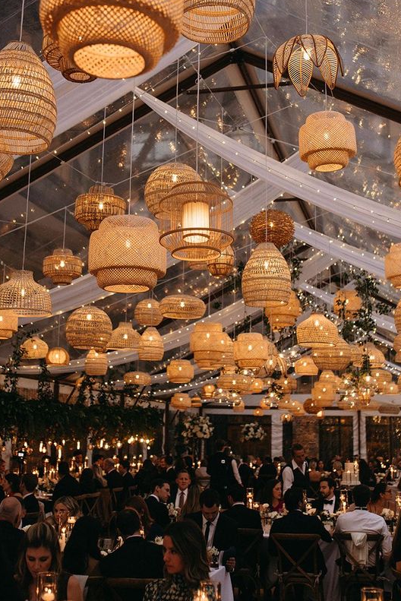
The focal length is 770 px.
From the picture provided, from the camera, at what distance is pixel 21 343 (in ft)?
44.7

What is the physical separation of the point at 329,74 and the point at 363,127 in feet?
9.23

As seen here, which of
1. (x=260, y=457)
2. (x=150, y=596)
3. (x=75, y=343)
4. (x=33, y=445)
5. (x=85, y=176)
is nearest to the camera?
(x=150, y=596)

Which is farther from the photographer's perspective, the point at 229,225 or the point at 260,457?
the point at 260,457

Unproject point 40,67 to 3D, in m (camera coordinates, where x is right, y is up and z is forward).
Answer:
(-0.77, 1.12, 3.64)

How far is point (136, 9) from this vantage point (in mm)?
2185

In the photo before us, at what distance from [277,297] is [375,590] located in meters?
4.30

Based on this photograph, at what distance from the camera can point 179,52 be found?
7021 millimetres

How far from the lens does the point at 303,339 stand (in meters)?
9.49

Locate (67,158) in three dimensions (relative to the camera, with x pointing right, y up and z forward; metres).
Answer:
(-1.66, 1.78, 9.56)

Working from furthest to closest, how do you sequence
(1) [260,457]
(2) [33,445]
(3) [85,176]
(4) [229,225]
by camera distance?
(1) [260,457], (2) [33,445], (3) [85,176], (4) [229,225]

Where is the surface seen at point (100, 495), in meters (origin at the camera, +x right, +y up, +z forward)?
(-1.46, -2.85, 11.47)

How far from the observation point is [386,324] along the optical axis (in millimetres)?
13054

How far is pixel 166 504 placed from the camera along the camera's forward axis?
33.1 feet

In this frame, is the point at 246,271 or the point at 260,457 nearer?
the point at 246,271

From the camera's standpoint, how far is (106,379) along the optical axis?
61.6ft

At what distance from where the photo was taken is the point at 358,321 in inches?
478

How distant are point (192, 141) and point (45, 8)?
26.2 feet

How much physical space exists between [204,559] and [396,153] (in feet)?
7.61

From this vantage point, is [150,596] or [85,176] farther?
[85,176]

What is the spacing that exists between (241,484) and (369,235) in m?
6.23

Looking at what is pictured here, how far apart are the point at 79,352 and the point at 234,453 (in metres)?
12.6

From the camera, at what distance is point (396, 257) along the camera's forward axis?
688 centimetres
